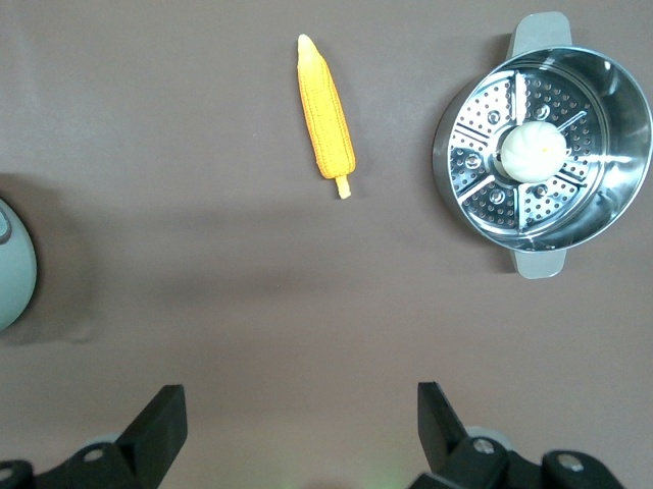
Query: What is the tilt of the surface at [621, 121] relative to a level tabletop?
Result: 87 deg
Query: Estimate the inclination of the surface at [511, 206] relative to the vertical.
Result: 89 deg
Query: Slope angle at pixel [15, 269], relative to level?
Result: 89 deg
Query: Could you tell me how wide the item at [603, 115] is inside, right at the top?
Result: 23.4 cm
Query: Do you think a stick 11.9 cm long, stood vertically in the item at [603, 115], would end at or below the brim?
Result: no
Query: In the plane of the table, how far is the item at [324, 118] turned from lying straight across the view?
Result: 75 deg
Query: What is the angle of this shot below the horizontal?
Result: 77 deg
